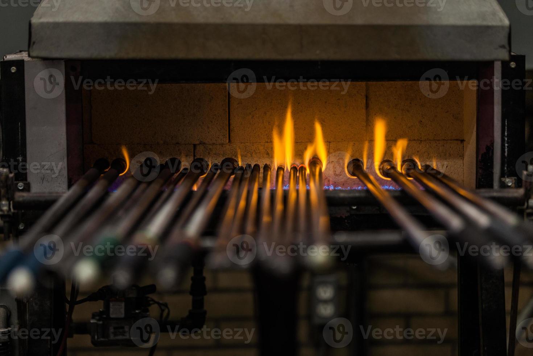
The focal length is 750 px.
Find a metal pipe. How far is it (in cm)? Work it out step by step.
Location: (330, 199)
Opposite edges: (13, 203), (524, 195)
Span in the image = sqrt((524 - 13)^2 + (203 - 195)^2) = 511 px
Actual span: about 80.0 cm
Distance from the camera = focal length * actual span / span in the image = 750 * 80.0 / 511 = 117.4 cm
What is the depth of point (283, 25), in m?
1.21
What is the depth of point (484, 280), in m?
1.30
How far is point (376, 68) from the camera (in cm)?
129.6
